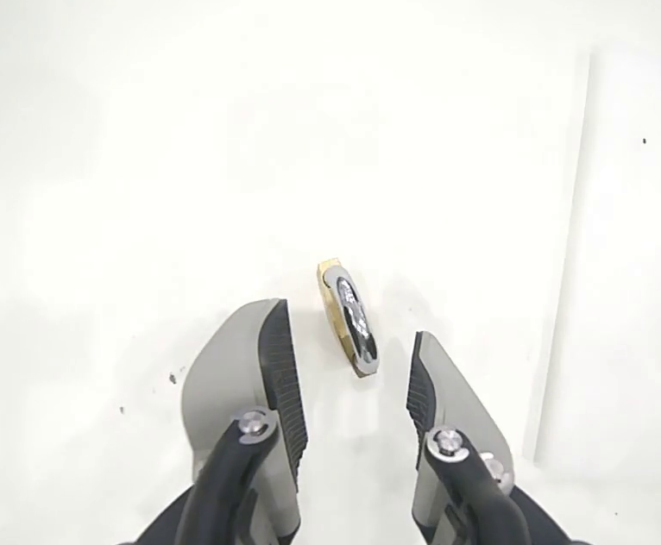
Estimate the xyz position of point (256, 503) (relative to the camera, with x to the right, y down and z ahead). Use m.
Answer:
(-0.015, 0.044, 0.075)

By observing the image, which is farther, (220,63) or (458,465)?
(220,63)

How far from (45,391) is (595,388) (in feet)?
0.81

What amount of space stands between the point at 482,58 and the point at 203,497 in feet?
0.65

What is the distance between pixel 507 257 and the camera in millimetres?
182

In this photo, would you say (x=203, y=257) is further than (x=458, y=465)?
Yes

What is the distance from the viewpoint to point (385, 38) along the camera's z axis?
0.19m

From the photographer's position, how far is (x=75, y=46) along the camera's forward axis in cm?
18.1

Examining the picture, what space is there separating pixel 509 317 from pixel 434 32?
0.13 m

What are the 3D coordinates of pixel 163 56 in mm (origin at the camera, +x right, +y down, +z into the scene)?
(-67, -86, 182)

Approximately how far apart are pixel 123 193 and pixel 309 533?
16.7cm

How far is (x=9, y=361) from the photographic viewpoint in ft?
0.57

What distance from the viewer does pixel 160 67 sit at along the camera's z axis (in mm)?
182

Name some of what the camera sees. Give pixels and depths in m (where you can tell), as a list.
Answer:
- brass padlock (346,317)
- white table (43,105): 0.180 m

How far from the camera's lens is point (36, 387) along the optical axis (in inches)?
6.79

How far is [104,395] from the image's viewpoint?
17.3 centimetres

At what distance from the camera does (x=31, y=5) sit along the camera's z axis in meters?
0.18

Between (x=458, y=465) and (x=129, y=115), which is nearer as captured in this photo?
(x=458, y=465)
